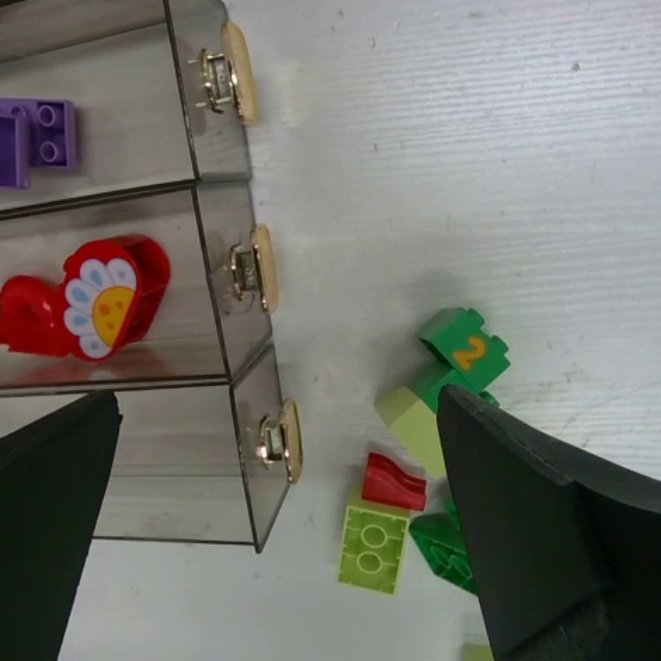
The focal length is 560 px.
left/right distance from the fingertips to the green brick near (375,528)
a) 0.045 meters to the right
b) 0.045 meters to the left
a) 0.045 meters to the right
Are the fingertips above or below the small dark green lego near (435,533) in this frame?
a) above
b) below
a) above
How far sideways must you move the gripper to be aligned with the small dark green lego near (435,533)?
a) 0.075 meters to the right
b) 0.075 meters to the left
a) 0.075 meters to the right
